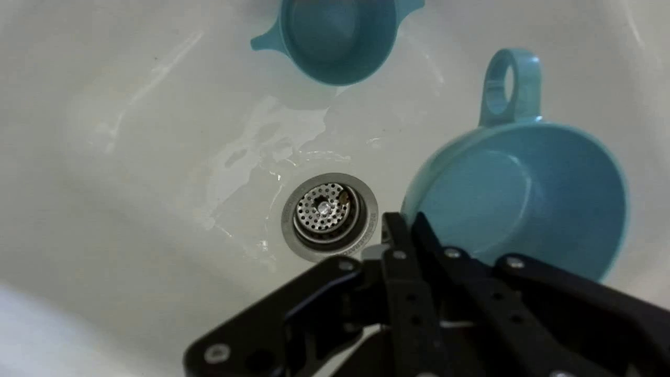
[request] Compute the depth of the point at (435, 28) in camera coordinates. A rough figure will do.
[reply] 0.37 m
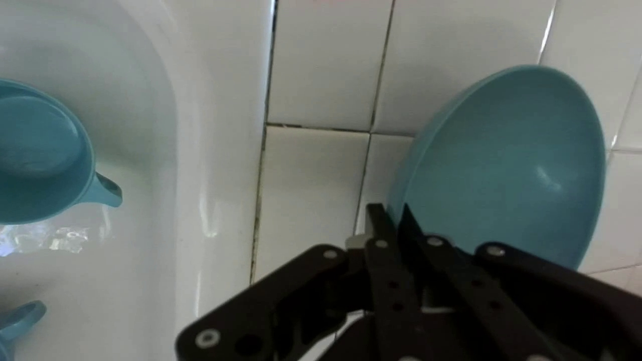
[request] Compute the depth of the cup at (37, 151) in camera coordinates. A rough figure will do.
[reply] 0.29 m
